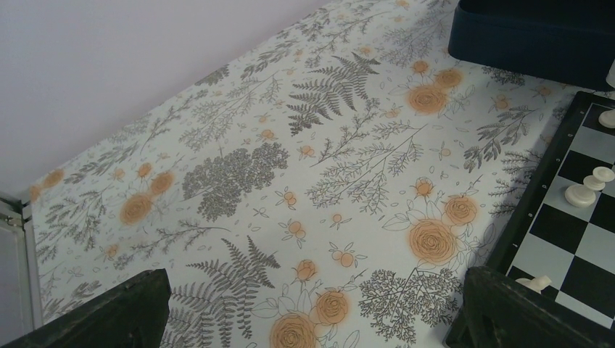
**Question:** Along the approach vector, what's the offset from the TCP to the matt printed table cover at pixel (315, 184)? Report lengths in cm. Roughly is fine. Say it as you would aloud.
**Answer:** Twenty-three centimetres

